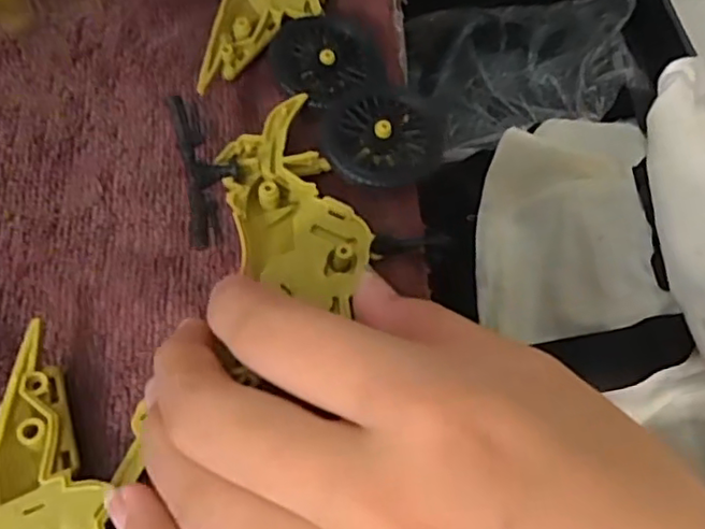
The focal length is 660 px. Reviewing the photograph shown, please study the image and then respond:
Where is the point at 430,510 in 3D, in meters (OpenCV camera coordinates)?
(0.014, 0.042, 0.114)

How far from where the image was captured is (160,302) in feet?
0.636

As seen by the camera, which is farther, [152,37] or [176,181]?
[152,37]

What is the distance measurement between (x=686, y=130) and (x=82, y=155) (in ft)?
0.802

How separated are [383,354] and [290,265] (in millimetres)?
72

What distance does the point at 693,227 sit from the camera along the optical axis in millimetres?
247

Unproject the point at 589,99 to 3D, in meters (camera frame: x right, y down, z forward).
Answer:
(0.346, -0.241, 0.955)

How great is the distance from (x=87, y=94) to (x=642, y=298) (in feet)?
0.782

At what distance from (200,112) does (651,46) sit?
0.958m

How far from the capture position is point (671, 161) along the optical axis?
0.911 feet

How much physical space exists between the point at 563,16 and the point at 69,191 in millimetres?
1004

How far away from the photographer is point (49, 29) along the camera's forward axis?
241mm

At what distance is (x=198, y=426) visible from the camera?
130 mm

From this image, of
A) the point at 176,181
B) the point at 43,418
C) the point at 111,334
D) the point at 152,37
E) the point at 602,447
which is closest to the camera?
the point at 602,447

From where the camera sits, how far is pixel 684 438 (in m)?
0.267

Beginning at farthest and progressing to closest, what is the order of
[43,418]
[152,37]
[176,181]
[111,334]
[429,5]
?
[429,5] > [152,37] > [176,181] > [111,334] > [43,418]

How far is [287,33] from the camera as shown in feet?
0.752

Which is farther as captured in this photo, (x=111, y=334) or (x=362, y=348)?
(x=111, y=334)

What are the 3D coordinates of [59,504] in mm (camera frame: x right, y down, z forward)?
(-71, 58, 164)

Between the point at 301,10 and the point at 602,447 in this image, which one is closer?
the point at 602,447

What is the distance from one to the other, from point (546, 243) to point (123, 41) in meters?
0.217

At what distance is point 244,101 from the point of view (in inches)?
8.94

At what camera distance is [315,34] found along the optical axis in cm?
22.8
